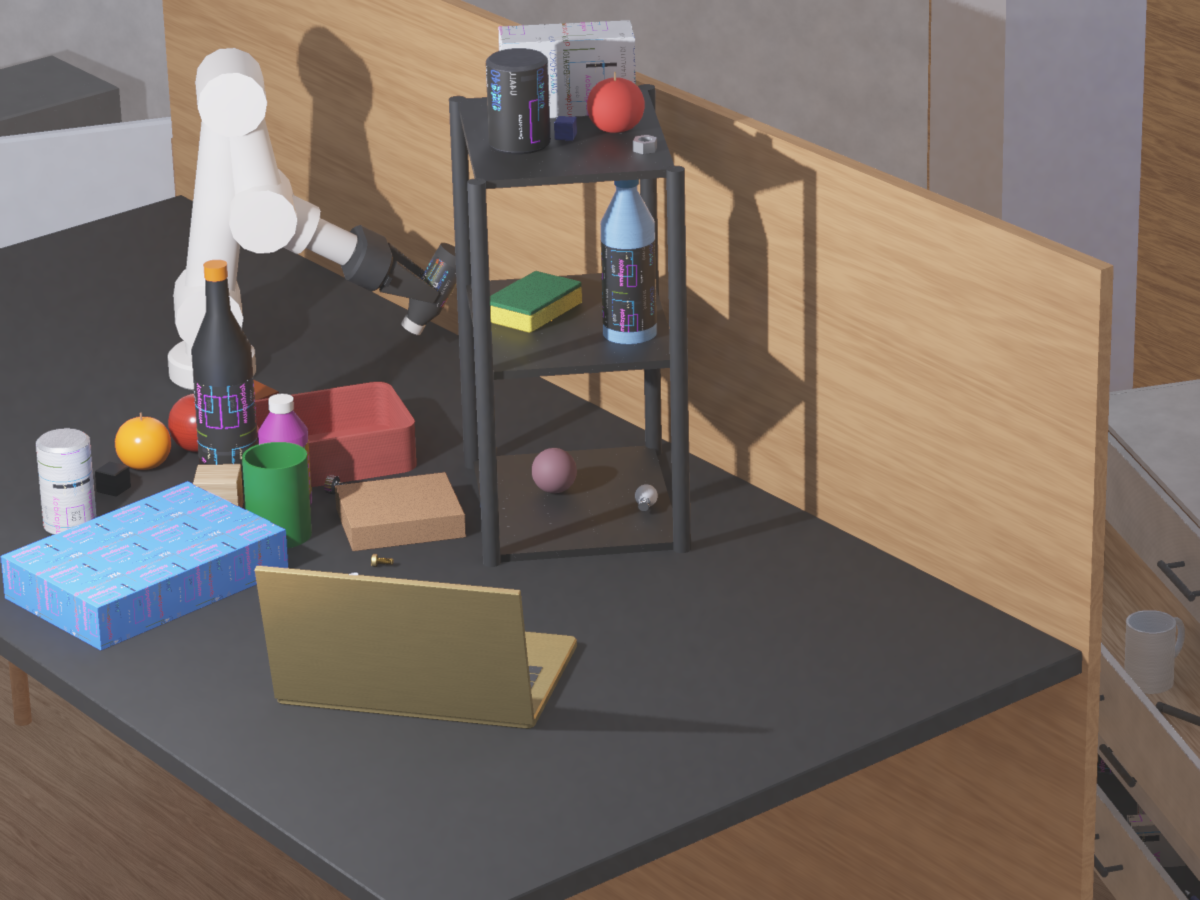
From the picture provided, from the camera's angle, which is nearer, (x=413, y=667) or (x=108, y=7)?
(x=413, y=667)

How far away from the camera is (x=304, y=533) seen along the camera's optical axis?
16.310 feet

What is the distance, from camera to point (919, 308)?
472.9cm

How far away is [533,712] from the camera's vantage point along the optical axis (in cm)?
453.0

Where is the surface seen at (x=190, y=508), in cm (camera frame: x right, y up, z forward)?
(-50.3, -7.2, 493.9)

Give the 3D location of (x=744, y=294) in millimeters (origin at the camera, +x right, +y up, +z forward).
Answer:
(179, 193, 4993)

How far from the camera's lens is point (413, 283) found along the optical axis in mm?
5380

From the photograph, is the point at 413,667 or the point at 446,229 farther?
the point at 446,229

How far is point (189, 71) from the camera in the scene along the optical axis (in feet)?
19.402

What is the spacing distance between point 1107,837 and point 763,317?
3.583 ft

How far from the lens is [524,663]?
4.478 meters

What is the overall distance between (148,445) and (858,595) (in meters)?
0.960

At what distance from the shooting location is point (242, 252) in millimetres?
5828

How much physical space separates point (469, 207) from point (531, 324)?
0.244 m

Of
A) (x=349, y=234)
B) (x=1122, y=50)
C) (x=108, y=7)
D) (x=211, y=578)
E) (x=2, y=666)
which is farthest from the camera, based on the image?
(x=108, y=7)

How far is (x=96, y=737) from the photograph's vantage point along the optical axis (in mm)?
6426

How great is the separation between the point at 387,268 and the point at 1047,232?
3.543ft
